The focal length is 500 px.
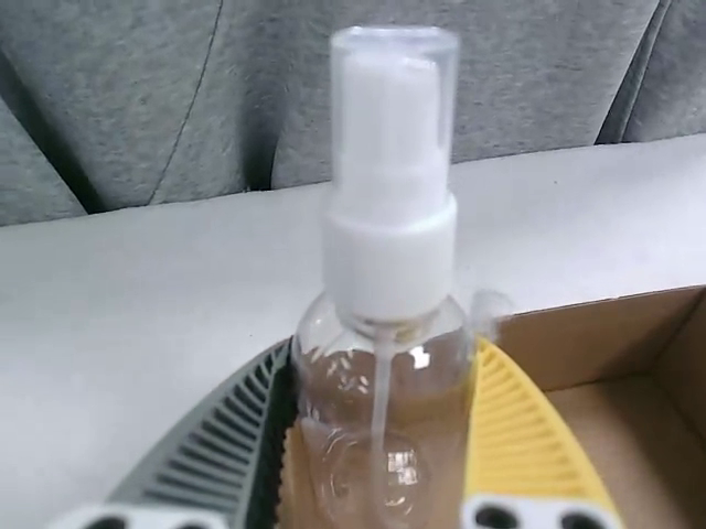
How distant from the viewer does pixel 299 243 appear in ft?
0.83

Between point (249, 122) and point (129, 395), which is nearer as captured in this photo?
point (129, 395)

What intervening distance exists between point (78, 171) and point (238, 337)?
16.3cm

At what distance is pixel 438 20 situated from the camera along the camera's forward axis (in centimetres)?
25.2

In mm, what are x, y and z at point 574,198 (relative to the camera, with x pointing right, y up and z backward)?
(117, 36, -268)

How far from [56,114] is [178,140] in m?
0.06

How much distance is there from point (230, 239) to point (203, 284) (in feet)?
0.10

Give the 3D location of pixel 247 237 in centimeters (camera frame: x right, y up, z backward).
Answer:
(-5.6, 1.5, -25.7)

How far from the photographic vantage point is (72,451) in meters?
0.18

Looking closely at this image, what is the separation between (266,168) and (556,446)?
0.26 meters

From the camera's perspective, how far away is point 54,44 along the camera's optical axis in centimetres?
24.3

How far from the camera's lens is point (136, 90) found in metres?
0.26

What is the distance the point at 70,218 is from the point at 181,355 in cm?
12.3

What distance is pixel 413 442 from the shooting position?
104 mm

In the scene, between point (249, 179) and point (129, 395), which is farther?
point (249, 179)

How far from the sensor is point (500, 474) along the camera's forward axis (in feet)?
0.27

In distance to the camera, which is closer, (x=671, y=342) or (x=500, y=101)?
(x=671, y=342)

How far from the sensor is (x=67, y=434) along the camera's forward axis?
18.6 centimetres

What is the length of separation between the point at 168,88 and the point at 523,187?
0.20 meters

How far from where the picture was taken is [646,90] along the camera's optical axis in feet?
1.01

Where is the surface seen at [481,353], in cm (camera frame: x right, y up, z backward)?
(2.9, -2.0, -11.6)
